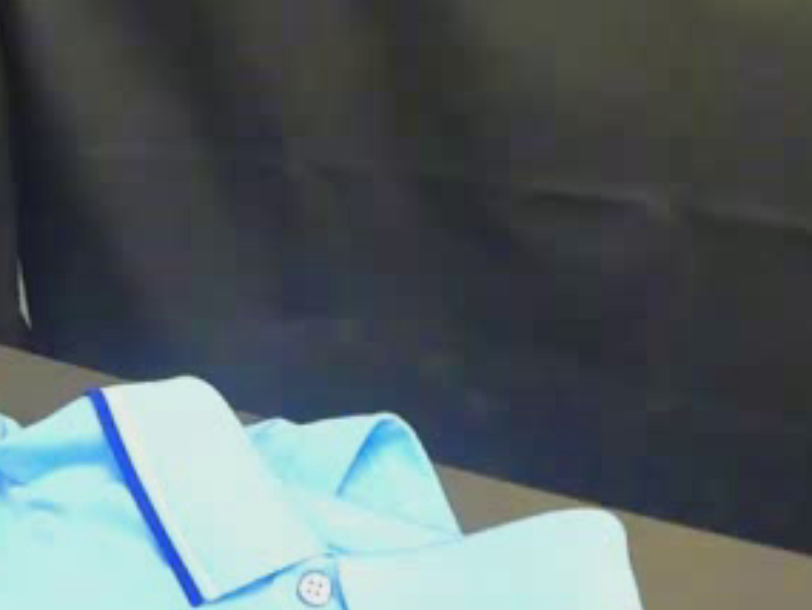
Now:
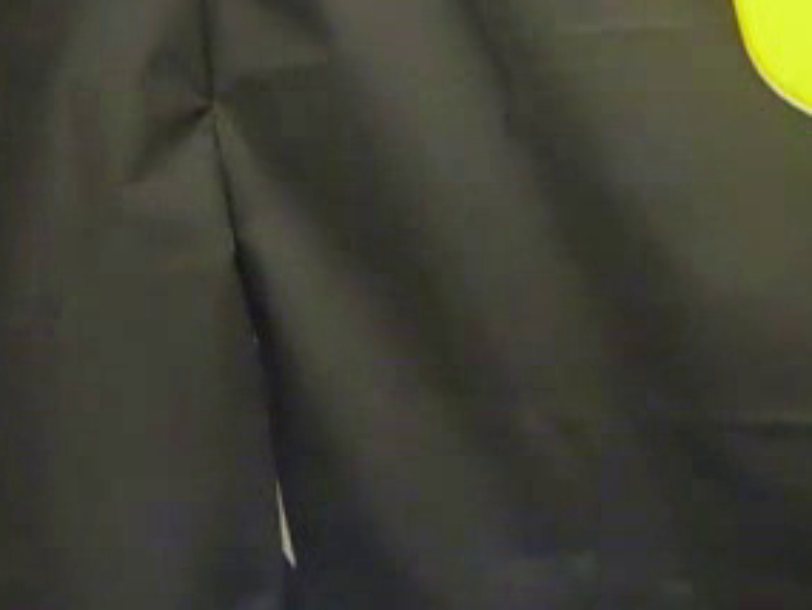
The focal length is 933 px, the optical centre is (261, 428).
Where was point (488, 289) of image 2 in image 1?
[260, 39]
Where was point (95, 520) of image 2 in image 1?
out of view
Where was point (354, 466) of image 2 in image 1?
[97, 222]
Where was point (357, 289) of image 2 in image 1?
[117, 33]
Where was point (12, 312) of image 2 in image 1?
out of view
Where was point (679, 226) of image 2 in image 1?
out of view
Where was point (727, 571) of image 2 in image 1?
[492, 349]
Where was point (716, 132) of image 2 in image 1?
out of view
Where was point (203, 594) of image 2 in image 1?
out of view
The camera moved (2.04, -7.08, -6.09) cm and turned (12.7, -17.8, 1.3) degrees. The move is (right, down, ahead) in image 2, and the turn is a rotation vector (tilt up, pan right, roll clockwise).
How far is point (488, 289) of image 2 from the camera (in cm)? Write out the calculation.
Same point in image 1: (260, 39)
Lens distortion: too large to triangulate
Depth by eye ≈ 83.5 cm
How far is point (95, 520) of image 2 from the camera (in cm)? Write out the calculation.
Same point in image 1: out of view, so can't triangulate
Depth by eye ≈ 85.1 cm
